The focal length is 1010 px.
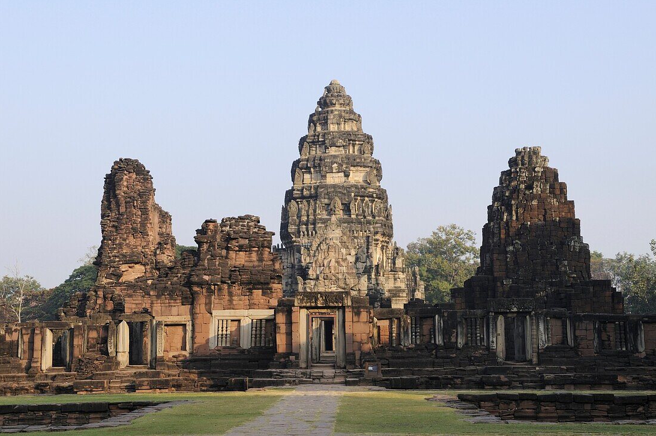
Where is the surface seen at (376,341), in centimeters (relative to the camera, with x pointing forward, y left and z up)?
(3309, -157, -403)

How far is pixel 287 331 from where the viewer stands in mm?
30923

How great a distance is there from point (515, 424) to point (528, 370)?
14.2 m

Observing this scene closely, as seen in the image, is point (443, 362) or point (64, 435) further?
point (443, 362)

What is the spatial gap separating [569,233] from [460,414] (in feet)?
78.1

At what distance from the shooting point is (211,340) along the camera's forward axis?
34.2 metres

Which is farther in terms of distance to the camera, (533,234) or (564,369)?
(533,234)

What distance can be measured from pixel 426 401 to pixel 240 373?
12.2 m

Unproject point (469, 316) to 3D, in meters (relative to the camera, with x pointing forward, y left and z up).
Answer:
(33.25, -4.65, -3.24)

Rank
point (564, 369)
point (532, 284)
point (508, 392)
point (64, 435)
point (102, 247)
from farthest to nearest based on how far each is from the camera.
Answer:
point (102, 247) → point (532, 284) → point (564, 369) → point (508, 392) → point (64, 435)

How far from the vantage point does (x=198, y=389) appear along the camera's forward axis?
2886 cm

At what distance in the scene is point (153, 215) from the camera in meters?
48.3

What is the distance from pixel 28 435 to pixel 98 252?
31.8 m

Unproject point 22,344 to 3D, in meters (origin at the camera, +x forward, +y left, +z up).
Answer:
(35.35, 10.65, -4.40)

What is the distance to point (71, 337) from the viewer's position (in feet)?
115

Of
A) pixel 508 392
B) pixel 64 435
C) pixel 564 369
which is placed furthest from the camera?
pixel 564 369

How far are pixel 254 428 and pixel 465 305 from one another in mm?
24566

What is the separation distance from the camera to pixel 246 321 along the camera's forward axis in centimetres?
3435

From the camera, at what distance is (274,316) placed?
1281 inches

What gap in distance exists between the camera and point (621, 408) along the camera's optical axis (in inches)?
774

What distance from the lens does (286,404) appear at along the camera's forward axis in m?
20.3

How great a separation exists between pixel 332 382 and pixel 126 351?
32.9ft

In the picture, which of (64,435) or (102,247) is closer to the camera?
(64,435)
